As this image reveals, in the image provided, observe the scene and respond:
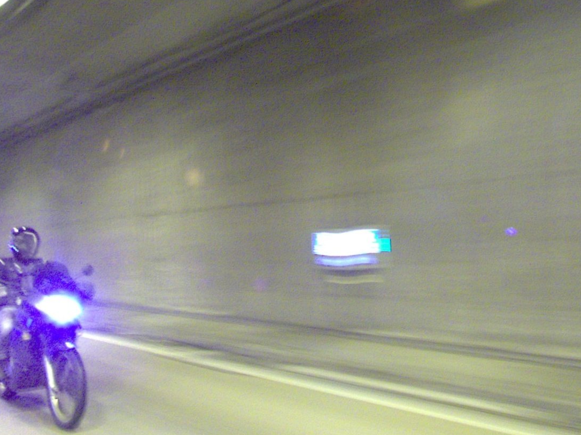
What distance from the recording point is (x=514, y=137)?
19.1 feet

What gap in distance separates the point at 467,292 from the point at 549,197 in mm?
1489

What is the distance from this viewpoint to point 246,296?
9274 mm

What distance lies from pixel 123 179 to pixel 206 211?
321 centimetres

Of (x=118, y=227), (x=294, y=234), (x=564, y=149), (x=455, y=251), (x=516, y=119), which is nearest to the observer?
(x=564, y=149)

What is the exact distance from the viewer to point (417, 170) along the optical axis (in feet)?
22.2

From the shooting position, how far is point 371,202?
7310 mm

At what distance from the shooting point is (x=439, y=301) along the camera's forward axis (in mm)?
6532

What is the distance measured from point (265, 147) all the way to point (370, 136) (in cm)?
220

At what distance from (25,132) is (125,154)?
20.6 feet

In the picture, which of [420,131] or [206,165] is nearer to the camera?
[420,131]

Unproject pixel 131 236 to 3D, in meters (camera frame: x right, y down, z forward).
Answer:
(-3.48, 0.42, 12.21)

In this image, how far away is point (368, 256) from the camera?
23.9 feet

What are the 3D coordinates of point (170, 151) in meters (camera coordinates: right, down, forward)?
(-2.36, -1.26, 10.96)

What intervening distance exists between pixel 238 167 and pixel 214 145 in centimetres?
78

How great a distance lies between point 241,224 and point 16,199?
11346mm

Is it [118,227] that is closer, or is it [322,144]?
[322,144]

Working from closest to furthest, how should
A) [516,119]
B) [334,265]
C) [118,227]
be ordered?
[516,119], [334,265], [118,227]

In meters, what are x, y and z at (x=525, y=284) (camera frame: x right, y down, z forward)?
(2.64, 0.73, 5.75)

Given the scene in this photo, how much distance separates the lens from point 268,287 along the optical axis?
29.0 feet

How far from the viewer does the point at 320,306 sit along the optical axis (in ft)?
26.4

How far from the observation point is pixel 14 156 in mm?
17937
